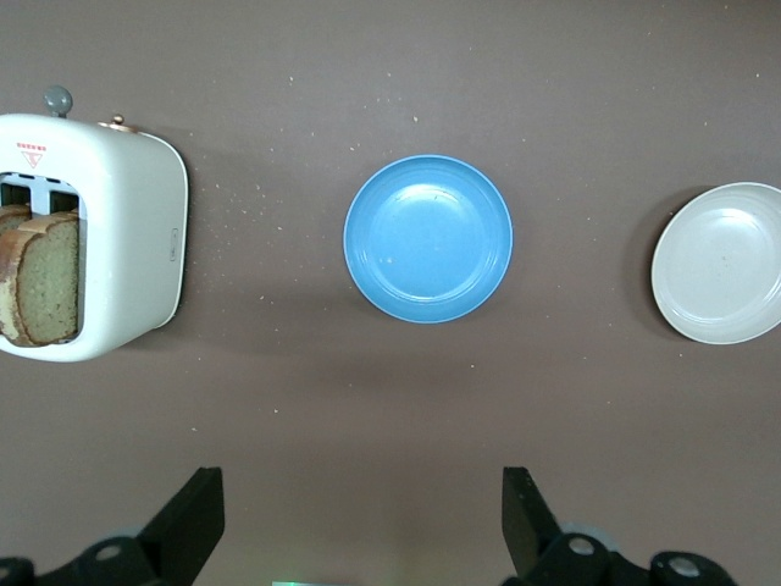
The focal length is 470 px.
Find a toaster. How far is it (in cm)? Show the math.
Pixel: (112, 171)
Edge pixels: (93, 123), (93, 357)
Apparent span = 357 − 123 = 234 px
Physical span ≈ 21.4 cm
Distance from the camera = focal length × physical span ÷ apparent span = 470 × 21.4 ÷ 234 = 43.0 cm
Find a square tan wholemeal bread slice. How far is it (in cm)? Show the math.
Pixel: (39, 253)
Edge pixels: (39, 217), (39, 344)
Apparent span = 344 − 217 = 127 px
Physical span ≈ 10.5 cm
Distance from the camera = focal length × physical span ÷ apparent span = 470 × 10.5 ÷ 127 = 38.9 cm
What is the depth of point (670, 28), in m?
0.53
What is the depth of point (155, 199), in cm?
48.0
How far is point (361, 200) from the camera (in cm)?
55.2
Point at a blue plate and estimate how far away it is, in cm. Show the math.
Pixel: (427, 226)
Edge pixels: (344, 239), (511, 239)
Apparent span = 511 − 344 = 167 px
Physical span ≈ 19.8 cm
Distance from the camera = focal length × physical span ÷ apparent span = 470 × 19.8 ÷ 167 = 55.7 cm
